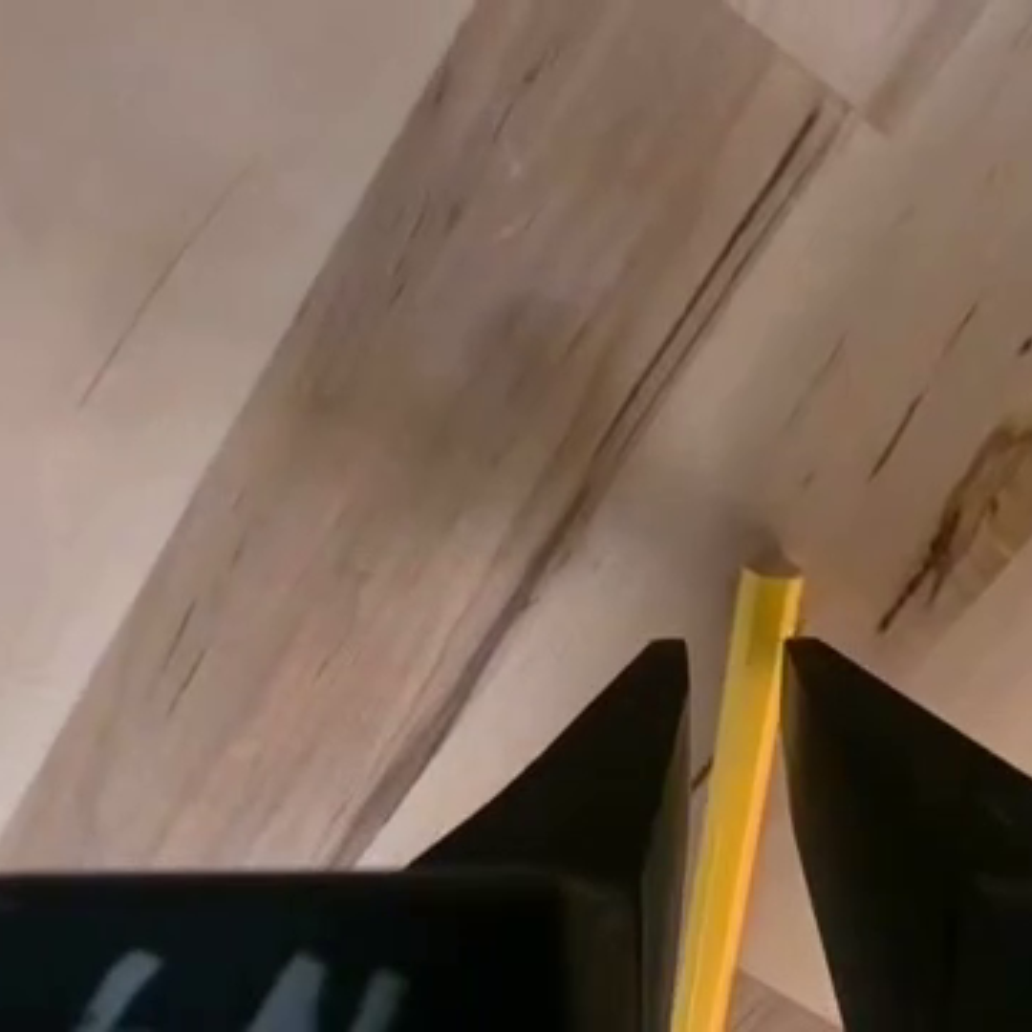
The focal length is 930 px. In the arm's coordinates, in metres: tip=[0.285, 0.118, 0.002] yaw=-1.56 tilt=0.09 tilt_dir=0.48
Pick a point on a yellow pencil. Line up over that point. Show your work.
Yellow pencil: pixel (738, 718)
Where the gripper would land: (742, 637)
Offset right in the image ≈ 0.000 m
Offset up in the image ≈ -0.012 m
Image right, in the arm's axes = (cos(yaw), sin(yaw)) = (cos(-1.56), sin(-1.56)) = (0.011, -1.000)
Image up, in the arm's axes = (-sin(yaw), cos(yaw)) = (1.000, 0.011)
Move = offset right × image right + offset up × image up = 0.000 × (0.011, -1.000) + (-0.012) × (1.000, 0.011) = (-0.012, 0.000) m
Target = tip + move = (0.285, 0.118) + (-0.012, 0.000) = (0.273, 0.118) m
Length of the move = √((-0.012)² + 0.000²) = 0.012 m
Lined up before the move (within 0.02 m)? 0.012 < 0.02, so yes
